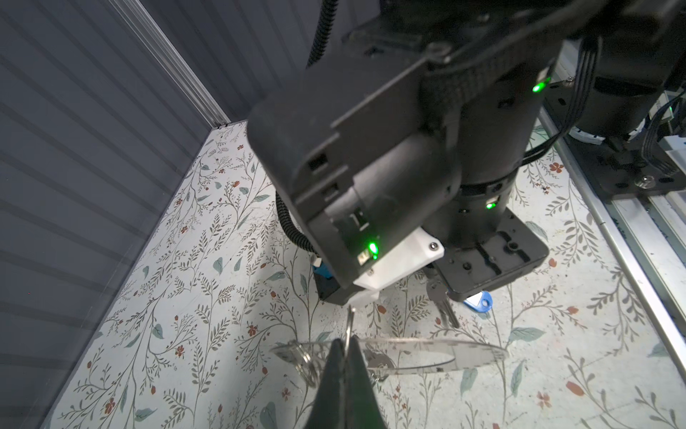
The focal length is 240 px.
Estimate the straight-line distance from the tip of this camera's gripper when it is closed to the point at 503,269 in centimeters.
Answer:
11.7

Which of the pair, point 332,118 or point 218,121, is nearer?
point 332,118

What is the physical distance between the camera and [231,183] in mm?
504

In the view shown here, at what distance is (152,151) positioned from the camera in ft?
1.803

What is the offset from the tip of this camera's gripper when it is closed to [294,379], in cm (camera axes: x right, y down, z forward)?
(-5.3, 11.9, 17.2)

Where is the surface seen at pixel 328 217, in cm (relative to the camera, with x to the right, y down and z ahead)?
(-0.5, 0.1, 7.3)

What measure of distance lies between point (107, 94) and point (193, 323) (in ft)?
1.521

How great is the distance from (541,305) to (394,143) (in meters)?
0.256

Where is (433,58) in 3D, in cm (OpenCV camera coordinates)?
(2.5, -4.1, 6.8)

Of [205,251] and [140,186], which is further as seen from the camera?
[140,186]

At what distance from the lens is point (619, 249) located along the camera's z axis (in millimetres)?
236

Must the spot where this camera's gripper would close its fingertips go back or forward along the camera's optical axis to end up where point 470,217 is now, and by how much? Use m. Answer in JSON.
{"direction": "forward", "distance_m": 0.045}

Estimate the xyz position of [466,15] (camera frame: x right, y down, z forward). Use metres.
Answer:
(0.040, -0.061, 0.079)

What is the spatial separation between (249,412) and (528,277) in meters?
0.327

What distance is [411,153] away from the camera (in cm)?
7.9

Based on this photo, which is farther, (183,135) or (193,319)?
(183,135)

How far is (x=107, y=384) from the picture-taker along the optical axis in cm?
33.9

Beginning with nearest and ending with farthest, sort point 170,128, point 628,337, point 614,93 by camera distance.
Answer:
point 628,337
point 614,93
point 170,128

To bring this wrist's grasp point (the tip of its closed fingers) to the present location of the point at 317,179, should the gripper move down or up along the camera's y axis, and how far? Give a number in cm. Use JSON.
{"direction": "up", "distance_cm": 6.0}

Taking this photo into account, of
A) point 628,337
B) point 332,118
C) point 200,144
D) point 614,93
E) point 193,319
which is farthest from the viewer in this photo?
point 200,144

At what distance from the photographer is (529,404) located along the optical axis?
20.0 cm

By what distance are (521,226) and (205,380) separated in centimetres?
37.1

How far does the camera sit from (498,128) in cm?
9.7

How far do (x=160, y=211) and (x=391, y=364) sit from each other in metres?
0.584

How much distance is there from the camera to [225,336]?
0.321 m

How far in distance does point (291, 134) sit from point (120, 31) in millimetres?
720

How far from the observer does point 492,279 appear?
14.9cm
